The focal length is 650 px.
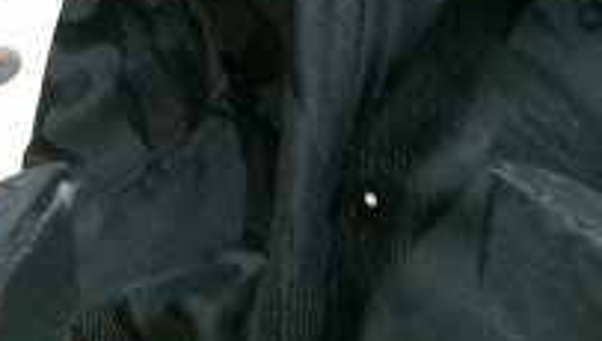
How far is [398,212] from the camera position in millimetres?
135

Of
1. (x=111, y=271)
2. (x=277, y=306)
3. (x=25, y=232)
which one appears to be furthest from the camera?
(x=111, y=271)

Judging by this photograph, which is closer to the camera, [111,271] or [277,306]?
[277,306]

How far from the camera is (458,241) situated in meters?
0.134

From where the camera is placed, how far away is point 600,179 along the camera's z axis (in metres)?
0.153

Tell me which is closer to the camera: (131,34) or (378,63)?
(378,63)

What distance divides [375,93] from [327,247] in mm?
33

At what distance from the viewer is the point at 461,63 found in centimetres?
14.4

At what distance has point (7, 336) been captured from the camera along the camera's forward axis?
69 millimetres

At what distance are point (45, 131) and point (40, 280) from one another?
102 mm

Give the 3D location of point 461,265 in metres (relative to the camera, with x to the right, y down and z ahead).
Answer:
(0.030, 0.018, 0.129)

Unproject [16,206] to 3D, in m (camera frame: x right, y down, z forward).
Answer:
(-0.038, 0.005, 0.082)

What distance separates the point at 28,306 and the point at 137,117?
0.300 feet

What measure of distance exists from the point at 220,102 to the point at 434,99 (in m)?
0.048

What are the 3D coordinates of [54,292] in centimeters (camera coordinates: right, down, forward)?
(-3.4, 1.7, 8.5)

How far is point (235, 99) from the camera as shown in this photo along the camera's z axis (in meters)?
0.149

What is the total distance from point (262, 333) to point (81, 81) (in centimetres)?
9.3

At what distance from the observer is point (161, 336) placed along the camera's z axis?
0.126 m

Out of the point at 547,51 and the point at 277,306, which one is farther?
the point at 547,51

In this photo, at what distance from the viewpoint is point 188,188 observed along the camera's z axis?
149mm

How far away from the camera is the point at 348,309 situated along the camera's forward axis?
0.408ft

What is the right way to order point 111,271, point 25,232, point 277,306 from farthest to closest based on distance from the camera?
point 111,271, point 277,306, point 25,232

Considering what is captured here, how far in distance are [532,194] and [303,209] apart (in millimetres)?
42
